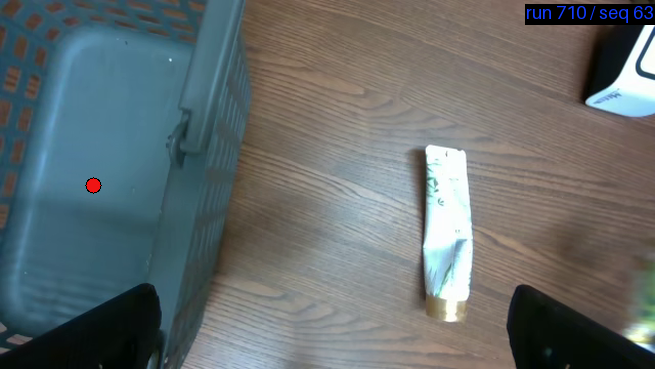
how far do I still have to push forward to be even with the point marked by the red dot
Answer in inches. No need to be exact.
That'd be 11 in.
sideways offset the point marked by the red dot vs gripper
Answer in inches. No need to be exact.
11 in to the left, more or less.
